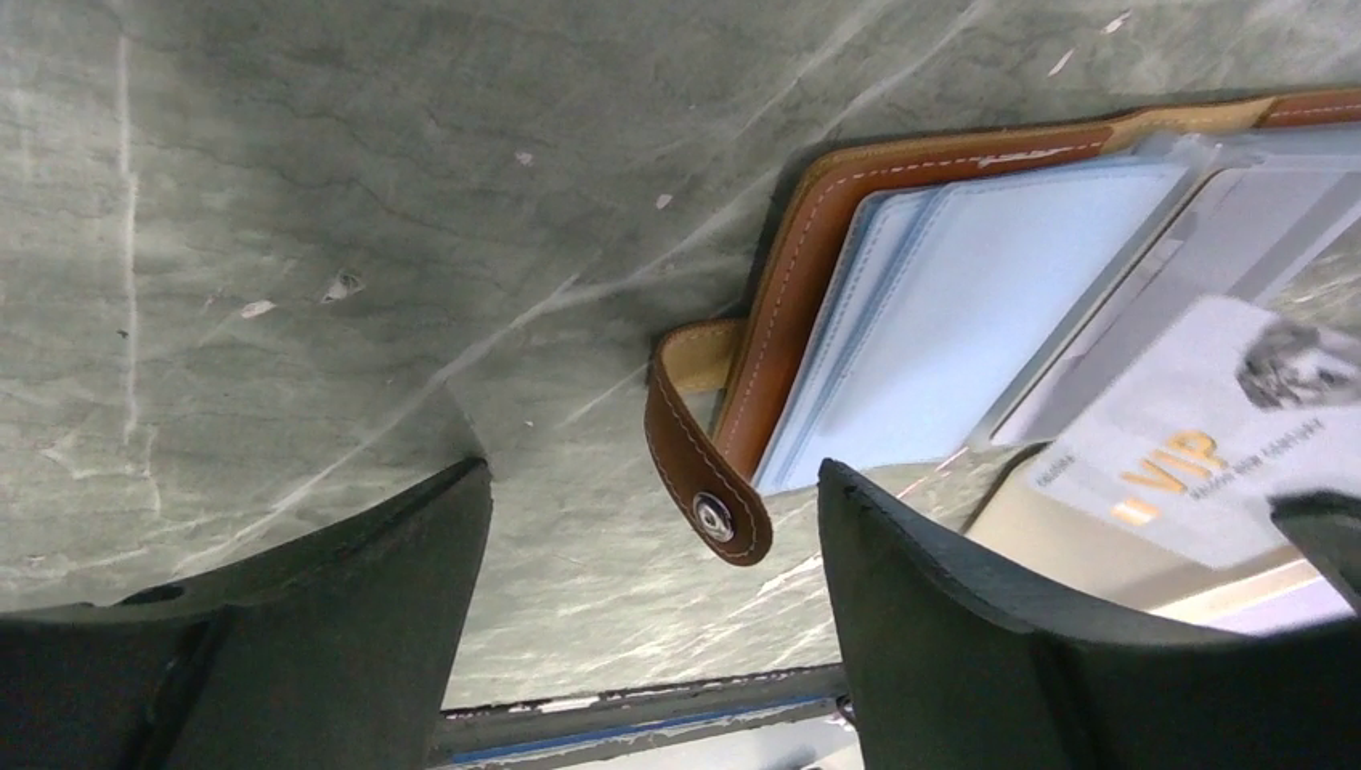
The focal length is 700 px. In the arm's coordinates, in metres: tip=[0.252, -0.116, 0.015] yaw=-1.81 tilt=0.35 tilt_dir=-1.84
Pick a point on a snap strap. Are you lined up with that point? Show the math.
Snap strap: pixel (706, 482)
Where the gripper would land: (634, 427)
Gap right in the image ≈ 0.005 m
Gap up in the image ≈ 0.021 m (as if seen from straight overhead; perspective puts the point's pixel below the landing spot)
Image right, in the arm's axes = (cos(yaw), sin(yaw)) = (cos(-1.81), sin(-1.81)) = (-0.237, -0.972)
Image up, in the arm's axes = (-sin(yaw), cos(yaw)) = (0.972, -0.237)
Move = gap right × image right + gap up × image up = 0.005 × (-0.237, -0.972) + 0.021 × (0.972, -0.237) = (0.019, -0.010) m
Target = tip + move = (0.252, -0.116) + (0.019, -0.010) = (0.271, -0.126) m
Distance to move = √(0.019² + (-0.010)²) = 0.021 m
Lined up (within 0.02 m)? 0.021 ≥ 0.02, so no
